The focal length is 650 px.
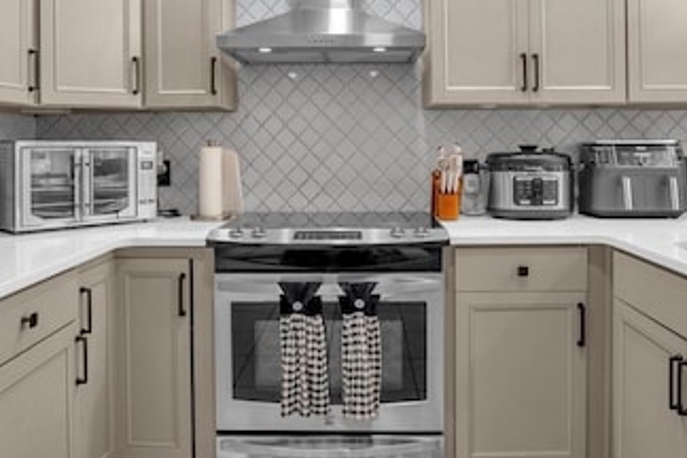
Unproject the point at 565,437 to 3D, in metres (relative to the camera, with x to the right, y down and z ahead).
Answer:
(0.77, 0.71, 2.35)

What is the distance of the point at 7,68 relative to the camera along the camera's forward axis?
7.23 ft

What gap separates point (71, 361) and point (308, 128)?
1440 millimetres

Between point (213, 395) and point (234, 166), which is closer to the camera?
point (213, 395)

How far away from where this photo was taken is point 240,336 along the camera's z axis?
7.58 feet

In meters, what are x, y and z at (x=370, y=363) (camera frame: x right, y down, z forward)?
(0.09, 0.44, 2.24)

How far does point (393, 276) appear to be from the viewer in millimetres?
2263

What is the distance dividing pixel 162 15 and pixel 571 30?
170 cm

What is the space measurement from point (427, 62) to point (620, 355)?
4.36 feet

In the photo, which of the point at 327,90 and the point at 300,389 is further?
the point at 327,90

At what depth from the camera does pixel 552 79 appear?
2.58 meters

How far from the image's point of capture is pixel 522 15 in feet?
8.33

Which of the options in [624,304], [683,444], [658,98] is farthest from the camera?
[658,98]

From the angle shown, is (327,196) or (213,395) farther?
(327,196)

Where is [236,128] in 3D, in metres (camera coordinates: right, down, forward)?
(-0.49, -0.47, 2.96)

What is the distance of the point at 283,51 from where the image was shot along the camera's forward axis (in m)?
2.58

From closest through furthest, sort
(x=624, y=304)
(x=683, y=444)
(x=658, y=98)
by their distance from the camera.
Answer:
(x=683, y=444) → (x=624, y=304) → (x=658, y=98)

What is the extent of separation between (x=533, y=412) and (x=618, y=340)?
395 millimetres

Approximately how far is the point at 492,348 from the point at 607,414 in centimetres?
44

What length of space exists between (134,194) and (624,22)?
210 cm

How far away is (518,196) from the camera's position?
2617 mm

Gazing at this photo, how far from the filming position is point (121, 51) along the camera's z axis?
2.56m

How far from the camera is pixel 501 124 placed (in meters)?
2.92
